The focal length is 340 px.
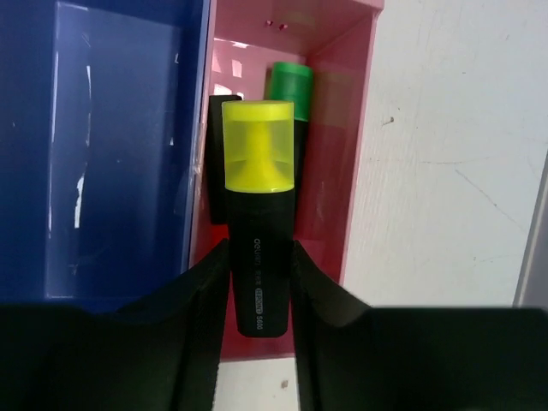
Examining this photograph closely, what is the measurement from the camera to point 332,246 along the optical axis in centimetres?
17.4

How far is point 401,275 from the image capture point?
261mm

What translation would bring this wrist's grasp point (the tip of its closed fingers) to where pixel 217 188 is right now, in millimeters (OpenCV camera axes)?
(-26, -29, 44)

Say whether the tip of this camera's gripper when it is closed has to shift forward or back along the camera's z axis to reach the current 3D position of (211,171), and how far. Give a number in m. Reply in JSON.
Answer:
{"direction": "forward", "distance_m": 0.042}

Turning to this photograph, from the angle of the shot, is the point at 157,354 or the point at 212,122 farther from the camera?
the point at 212,122

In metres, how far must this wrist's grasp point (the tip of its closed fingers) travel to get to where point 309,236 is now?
0.055

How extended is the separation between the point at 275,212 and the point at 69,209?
127 millimetres

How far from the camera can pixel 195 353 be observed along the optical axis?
82 mm

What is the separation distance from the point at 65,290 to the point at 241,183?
13.7cm

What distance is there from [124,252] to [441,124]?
0.240 meters

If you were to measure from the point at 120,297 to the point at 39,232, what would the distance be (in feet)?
0.184

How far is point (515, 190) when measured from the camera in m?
0.287

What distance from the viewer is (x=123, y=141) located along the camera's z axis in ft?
0.610

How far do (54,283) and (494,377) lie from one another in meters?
0.213

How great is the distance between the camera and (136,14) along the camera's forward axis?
17.5cm

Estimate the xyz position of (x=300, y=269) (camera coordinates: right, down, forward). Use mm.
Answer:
(8, 19, 108)

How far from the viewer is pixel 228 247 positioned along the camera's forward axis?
135mm

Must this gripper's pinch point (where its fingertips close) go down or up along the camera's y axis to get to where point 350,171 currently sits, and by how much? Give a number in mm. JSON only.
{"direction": "up", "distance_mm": 35}

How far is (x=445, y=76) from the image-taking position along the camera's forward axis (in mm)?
248

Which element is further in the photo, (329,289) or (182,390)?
(329,289)

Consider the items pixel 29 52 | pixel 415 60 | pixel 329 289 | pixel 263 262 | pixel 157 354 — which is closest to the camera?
pixel 157 354

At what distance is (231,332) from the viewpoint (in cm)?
16.5

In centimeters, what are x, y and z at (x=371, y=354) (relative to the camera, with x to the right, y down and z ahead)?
(1.1, 1.6, 3.7)

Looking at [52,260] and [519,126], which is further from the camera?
[519,126]

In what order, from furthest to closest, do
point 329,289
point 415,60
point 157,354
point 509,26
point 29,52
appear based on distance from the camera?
point 509,26 > point 415,60 > point 29,52 > point 329,289 > point 157,354

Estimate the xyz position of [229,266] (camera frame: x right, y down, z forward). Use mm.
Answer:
(-19, 23, 140)

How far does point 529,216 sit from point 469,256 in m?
0.074
